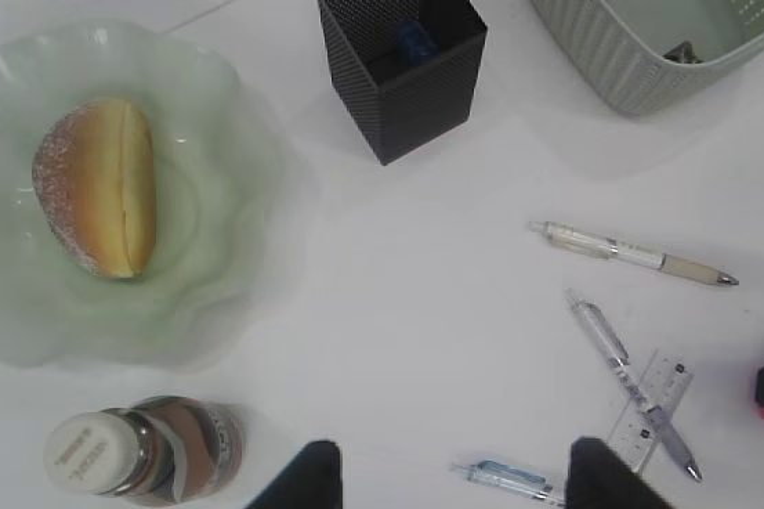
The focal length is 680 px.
<question>Relative to the bottle at [166, 450], does the gripper go away from or toward it when sliding slightly right in the camera's view?</question>
<answer>away from</answer>
<question>If the image were mistakenly rotated a full 360 degrees, which side of centre would the bottle at [166, 450] land on, right or left?</question>
<answer>left</answer>
